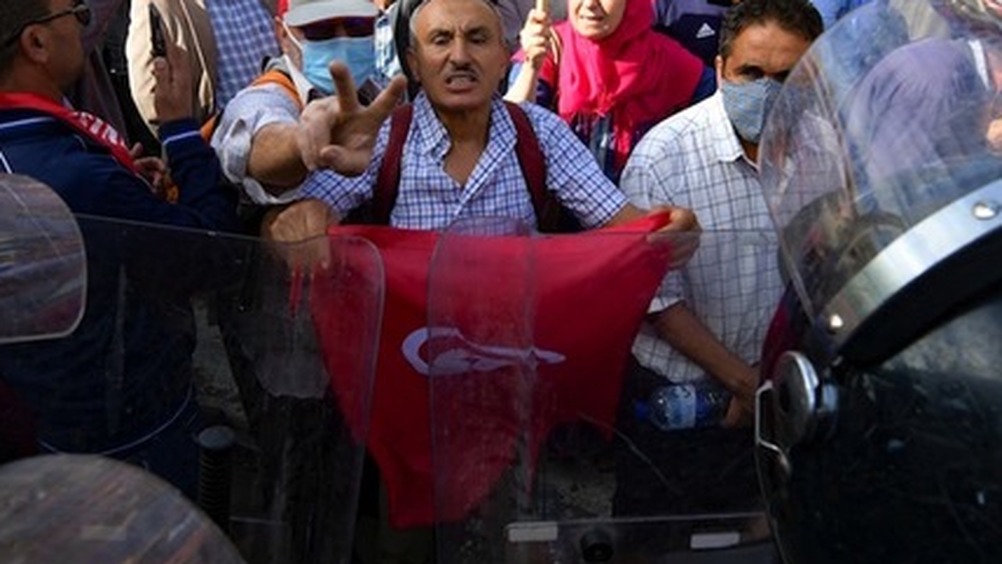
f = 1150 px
If you measured from the camera, would the tunisian flag at 488,352 or the man in dark blue shirt at 106,197 be closer? Tell me briefly. -> Looks like the tunisian flag.
From the camera, how far is the man with mustache at 460,183? Give it in m. Answer in a sentence. -> I'd estimate 2.62 m.
Measure the tunisian flag at 488,352 to the man with mustache at 460,183, straight line. Give it in m. Tell me briefly. -> Approximately 0.83 m.
How far apart, point to point, are the man in dark blue shirt at 106,197 and the man in white shirt at 717,274? Give it in m. Tell me briefly. -> Somewhere around 1.12 m.
